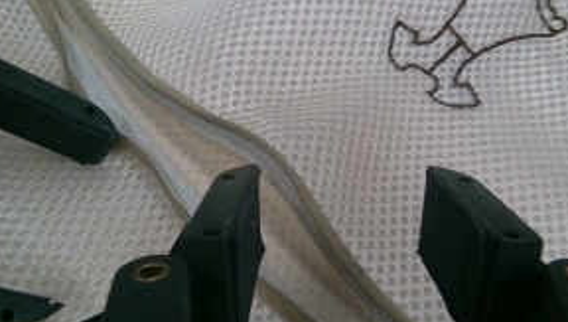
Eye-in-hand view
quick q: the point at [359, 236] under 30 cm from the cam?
yes

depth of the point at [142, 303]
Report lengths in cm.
Somewhere near 6.1 cm.

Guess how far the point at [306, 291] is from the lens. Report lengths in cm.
The point at [306, 291] sits about 12.9 cm away.

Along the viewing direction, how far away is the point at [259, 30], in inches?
Looks like 6.9 in.

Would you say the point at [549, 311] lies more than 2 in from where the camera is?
yes

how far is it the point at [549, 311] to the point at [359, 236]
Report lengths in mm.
I'd say 77 mm.

